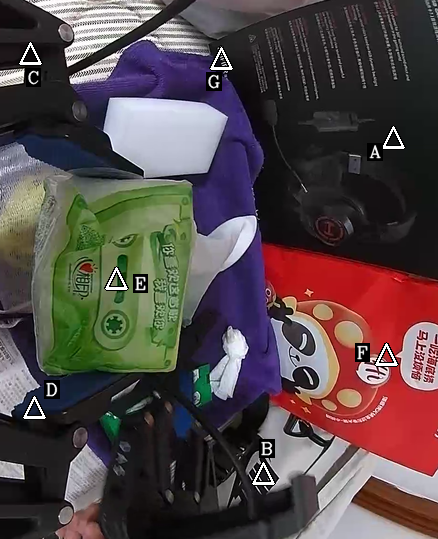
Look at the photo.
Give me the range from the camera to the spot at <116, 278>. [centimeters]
roughly 9.5 centimetres
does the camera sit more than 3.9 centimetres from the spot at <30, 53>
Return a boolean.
true
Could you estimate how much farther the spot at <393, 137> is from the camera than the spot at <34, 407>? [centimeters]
roughly 9.1 centimetres
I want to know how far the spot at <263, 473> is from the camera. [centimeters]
roughly 32.5 centimetres
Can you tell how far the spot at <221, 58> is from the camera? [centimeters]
roughly 21.8 centimetres
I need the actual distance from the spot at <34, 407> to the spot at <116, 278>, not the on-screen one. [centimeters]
roughly 5.0 centimetres
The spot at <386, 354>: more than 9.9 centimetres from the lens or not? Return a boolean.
true
